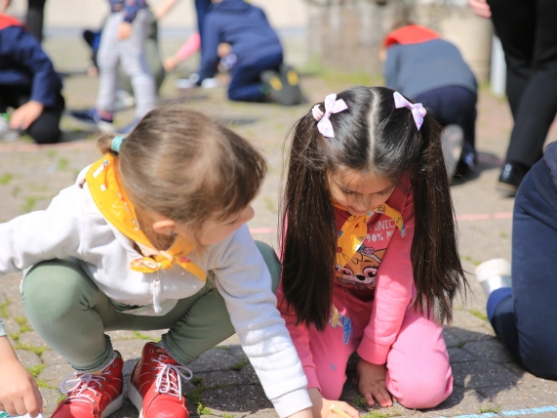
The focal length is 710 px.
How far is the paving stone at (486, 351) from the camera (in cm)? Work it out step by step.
Edge pixels: (461, 347), (509, 356)
True span ≈ 17.6 cm
Apparent span = sqrt((509 - 461)^2 + (356 - 347)^2) = 49 px
Distance from the camera = focal length * true span / apparent span = 710 * 17.6 / 49 = 255.0 cm
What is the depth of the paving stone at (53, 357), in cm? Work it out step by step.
Edge pixels: (42, 361), (65, 360)
True span ≈ 7.8 cm
Apparent span = sqrt((65 - 42)^2 + (361 - 360)^2) = 23 px
Distance from the camera = focal length * true span / apparent span = 710 * 7.8 / 23 = 240.8 cm
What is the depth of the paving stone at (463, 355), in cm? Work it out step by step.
Edge pixels: (449, 360), (475, 357)
True span ≈ 9.2 cm
Apparent span = sqrt((475 - 449)^2 + (360 - 357)^2) = 26 px
Distance from the camera = focal length * true span / apparent span = 710 * 9.2 / 26 = 251.2 cm
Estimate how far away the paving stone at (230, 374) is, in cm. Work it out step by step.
Edge pixels: (194, 377), (254, 371)
True span ≈ 19.4 cm
Apparent span = sqrt((254 - 194)^2 + (377 - 371)^2) = 60 px
Distance from the camera = focal length * true span / apparent span = 710 * 19.4 / 60 = 229.6 cm
